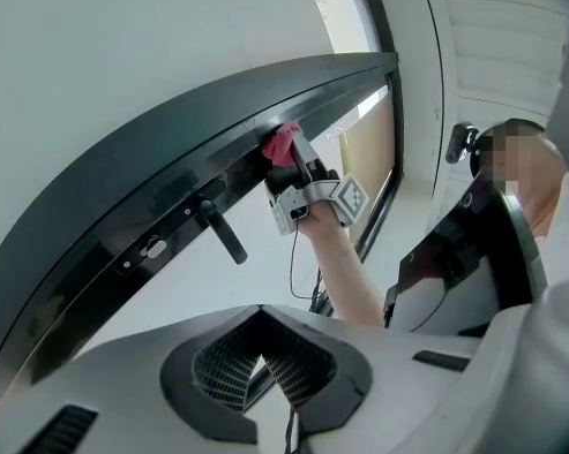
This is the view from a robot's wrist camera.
**Question:** Please report the distance between the lens and the cloth at pixel (281,142). Tell me briefly.
**Answer:** 269 mm from the camera.

**Question:** Next, the distance between the black door handle at pixel (222,231) and the spot at pixel (317,119). Tell me briefly.
**Answer:** Around 322 mm, point to point.

**Question:** which one closer to camera, the black door handle at pixel (222,231) or the spot at pixel (317,119)? Tell me briefly.
**Answer:** Pretty sure it's the black door handle at pixel (222,231).

**Question:** Along the viewing direction, how far away is the spot at pixel (201,258)? Tell me briefly.
**Answer:** Roughly 296 mm from the viewpoint.

**Question:** which of the spot at pixel (272,288) and the spot at pixel (236,106) does the camera see from farther away
Tell me briefly.
**Answer:** The spot at pixel (272,288) is deeper.

